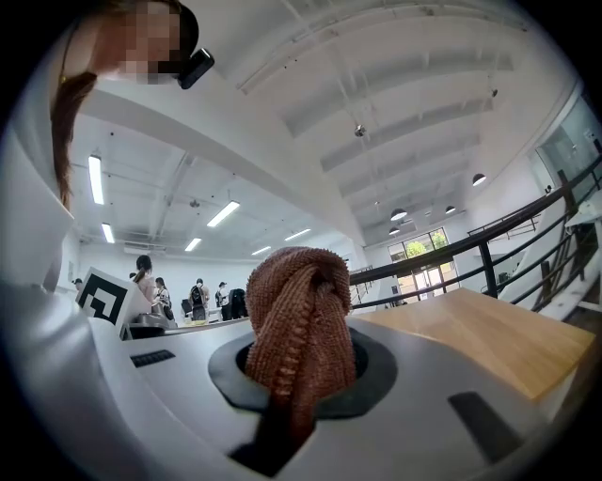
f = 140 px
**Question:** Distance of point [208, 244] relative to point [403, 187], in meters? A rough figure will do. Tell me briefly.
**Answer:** Looks like 8.5 m.

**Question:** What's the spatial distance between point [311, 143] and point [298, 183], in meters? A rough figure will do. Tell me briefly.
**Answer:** 1.5 m

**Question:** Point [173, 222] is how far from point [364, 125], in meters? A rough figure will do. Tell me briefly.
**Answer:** Looks like 6.1 m.

